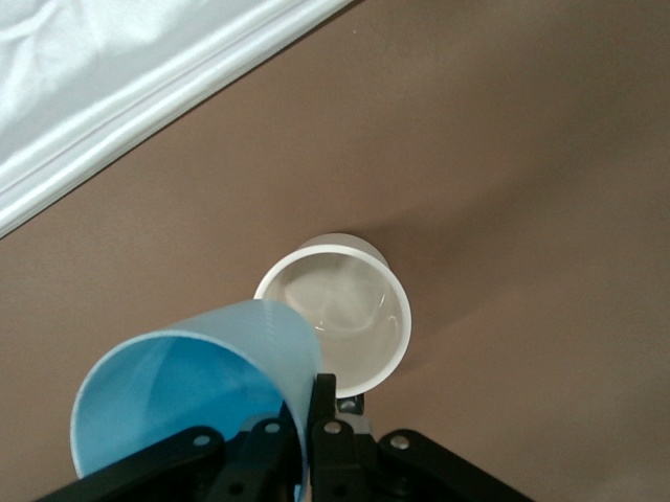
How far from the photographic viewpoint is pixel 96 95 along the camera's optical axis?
0.296 meters

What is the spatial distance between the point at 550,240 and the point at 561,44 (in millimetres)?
138

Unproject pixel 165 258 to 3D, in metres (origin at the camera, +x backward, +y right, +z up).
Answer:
(-0.322, -0.137, -0.003)

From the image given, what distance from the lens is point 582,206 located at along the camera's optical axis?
11.77 inches

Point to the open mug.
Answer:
(340, 313)

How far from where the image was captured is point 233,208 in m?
0.312

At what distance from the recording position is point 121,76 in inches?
11.50

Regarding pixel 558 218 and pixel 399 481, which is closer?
pixel 399 481

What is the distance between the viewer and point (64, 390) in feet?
1.146

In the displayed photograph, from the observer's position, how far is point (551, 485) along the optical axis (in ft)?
1.125

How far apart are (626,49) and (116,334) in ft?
1.448

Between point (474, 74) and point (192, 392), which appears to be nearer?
point (192, 392)

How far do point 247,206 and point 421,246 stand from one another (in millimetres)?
136

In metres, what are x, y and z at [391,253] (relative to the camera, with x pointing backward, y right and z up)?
(-0.312, 0.040, 0.001)

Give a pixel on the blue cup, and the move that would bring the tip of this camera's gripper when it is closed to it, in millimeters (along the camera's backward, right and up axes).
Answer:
(193, 393), offset (-11, -53, 2)

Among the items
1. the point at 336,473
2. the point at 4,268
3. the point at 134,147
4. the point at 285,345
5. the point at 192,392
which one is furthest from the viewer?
the point at 4,268

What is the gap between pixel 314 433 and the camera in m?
0.115

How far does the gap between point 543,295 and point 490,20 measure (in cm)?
20.4

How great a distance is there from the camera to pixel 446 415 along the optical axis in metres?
0.335
